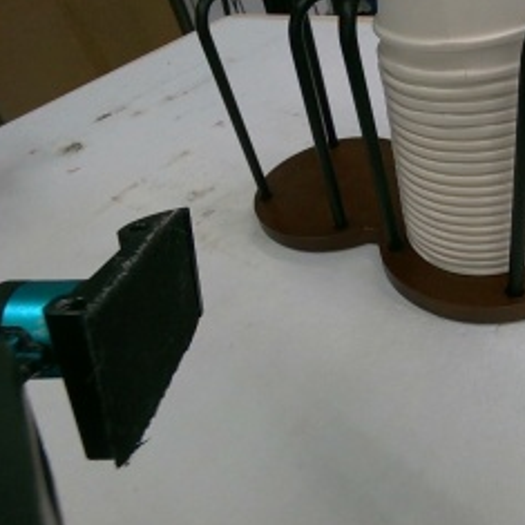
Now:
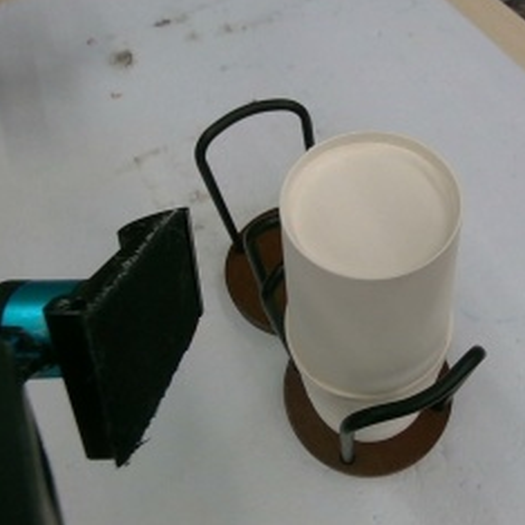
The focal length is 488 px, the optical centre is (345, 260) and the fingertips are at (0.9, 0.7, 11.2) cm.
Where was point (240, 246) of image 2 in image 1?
[266, 192]
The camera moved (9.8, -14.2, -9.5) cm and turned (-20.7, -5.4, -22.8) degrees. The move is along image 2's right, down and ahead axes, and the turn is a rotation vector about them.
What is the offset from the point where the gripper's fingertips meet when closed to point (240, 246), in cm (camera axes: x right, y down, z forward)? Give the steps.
Match in image 1: (266, 192)
Lens distortion: small
With the camera's turn undone = (266, 192) rotated by (20.7, 5.4, 22.8) degrees = (379, -21)
Shift in y = -21 - 246 = -267 px
Pixels from centre = -21 - 260 = -281 px
Depth = (focal length * move down - pixels from centre * move ahead) / shift = (488 * (-14.2) - (-281) * (-9.5)) / (-267) = (-6929.6 - 2669.5) / (-267) = -9599.1 / (-267) = 36.0 cm
Right of the camera = (x - centre x) * depth / focal length = (240 - 345) * 36.0 / 488 = -7.7 cm
Down from the camera = (y - centre y) * depth / focal length = (246 - 260) * 36.0 / 488 = -1.0 cm
From the fingertips = (right, down, depth) - fingertips = (-7.7, -1.0, 36.0) - (0.9, 0.7, 11.2) = (-8.6, -1.7, 24.8) cm
Between the fingers? no
